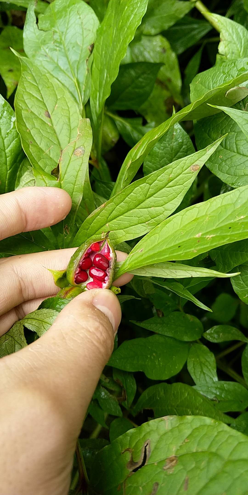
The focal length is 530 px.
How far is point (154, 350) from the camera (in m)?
0.262
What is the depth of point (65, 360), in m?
0.184
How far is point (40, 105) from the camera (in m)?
0.246
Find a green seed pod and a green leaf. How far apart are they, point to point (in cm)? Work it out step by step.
Green seed pod: at (92, 265), depth ≈ 21.9 cm
Green leaf: at (145, 200), depth ≈ 21.1 cm
Offset across the image ≈ 3.4 cm
Depth offset = 21.9 - 21.1 = 0.8 cm
Total distance = √(offset across the image² + depth offset²) = √(3.4² + 0.8²) = 3.5 cm
